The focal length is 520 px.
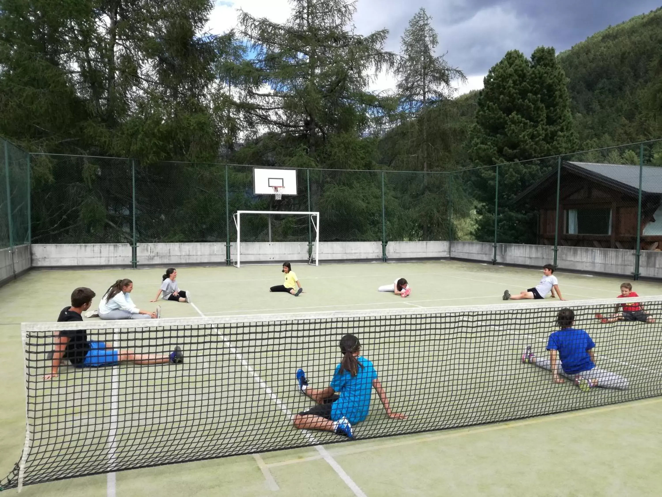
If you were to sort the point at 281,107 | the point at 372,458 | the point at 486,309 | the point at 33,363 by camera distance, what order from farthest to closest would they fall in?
the point at 281,107 → the point at 33,363 → the point at 486,309 → the point at 372,458

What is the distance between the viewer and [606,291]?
12414mm

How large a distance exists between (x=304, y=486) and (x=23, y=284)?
12.2 meters

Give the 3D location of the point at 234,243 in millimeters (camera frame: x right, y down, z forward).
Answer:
(-3611, -170, 19484)

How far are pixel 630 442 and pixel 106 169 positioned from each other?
1909 cm

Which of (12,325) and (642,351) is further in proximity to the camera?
(12,325)

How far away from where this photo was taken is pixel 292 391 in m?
4.97

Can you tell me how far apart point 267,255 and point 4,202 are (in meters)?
9.05

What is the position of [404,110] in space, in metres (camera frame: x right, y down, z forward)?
(4.15, -7.80, 29.33)

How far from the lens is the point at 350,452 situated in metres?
3.70

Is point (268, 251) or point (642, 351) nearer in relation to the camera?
point (642, 351)

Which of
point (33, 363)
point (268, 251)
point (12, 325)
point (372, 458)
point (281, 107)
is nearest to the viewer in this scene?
point (372, 458)

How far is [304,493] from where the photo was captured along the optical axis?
10.3 feet

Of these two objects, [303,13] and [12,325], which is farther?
[303,13]

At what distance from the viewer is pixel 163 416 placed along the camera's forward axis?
156 inches

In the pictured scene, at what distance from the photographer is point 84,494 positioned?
10.2 feet

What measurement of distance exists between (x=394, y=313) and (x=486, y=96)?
865 inches

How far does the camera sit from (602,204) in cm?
1762

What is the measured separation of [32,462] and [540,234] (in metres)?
19.0

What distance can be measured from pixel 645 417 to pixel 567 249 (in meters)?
13.6

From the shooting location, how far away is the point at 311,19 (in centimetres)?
2508

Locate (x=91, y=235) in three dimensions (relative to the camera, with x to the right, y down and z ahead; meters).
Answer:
(-8.43, -0.45, 18.31)

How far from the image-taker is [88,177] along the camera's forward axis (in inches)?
733
